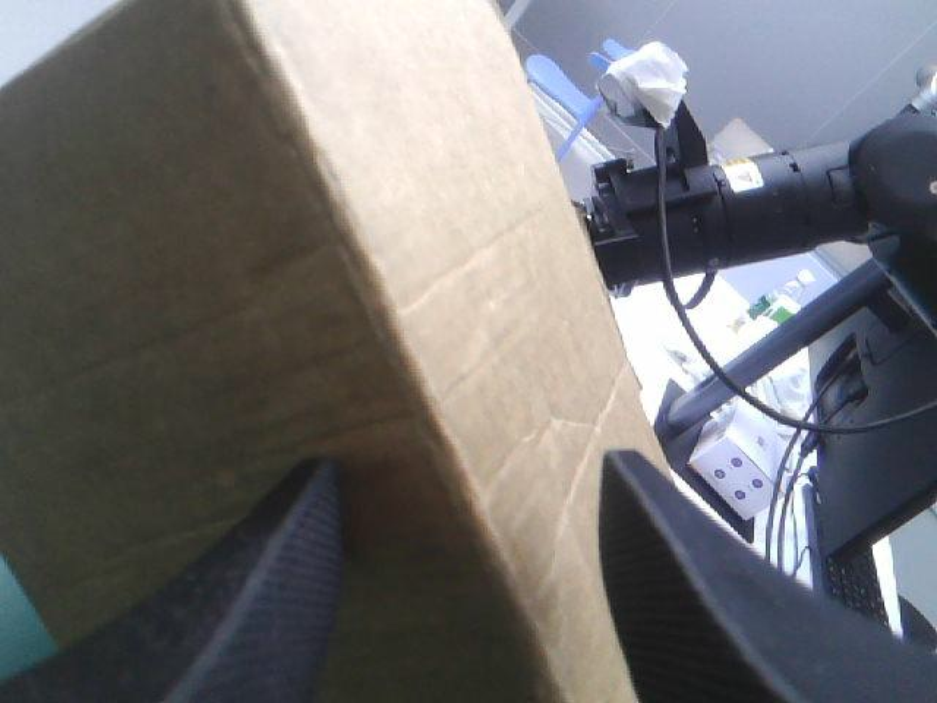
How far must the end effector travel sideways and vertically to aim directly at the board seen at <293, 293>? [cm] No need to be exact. 3 cm left, 4 cm up
